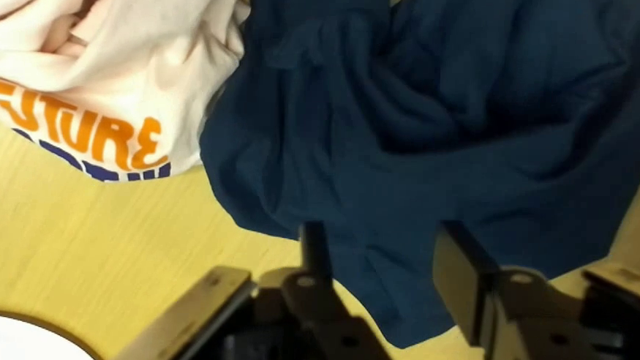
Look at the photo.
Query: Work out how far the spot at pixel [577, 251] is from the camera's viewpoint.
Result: 37.6cm
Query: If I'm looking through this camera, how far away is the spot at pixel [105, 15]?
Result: 28.8cm
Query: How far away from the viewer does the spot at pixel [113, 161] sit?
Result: 32.8cm
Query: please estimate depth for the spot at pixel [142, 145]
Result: 32.7cm
